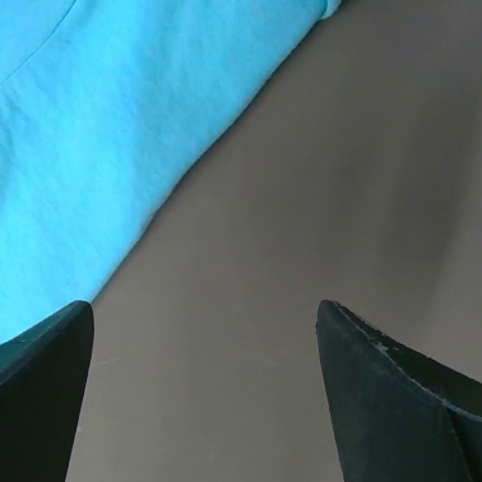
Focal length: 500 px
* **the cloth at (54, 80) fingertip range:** 13.2 cm.
